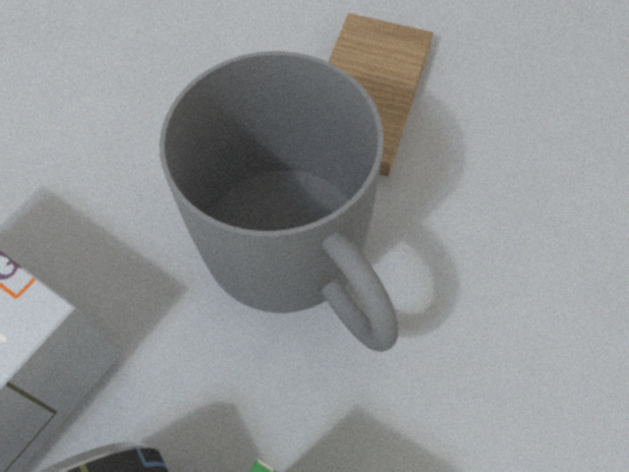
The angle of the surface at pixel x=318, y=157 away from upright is 4 deg.
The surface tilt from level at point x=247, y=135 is 87 deg.
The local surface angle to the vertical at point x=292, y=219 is 90 deg.
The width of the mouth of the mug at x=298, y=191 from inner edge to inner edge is 8.1 centimetres.
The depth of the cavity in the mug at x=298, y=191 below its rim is 8.2 centimetres.
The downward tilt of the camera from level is 63 deg.
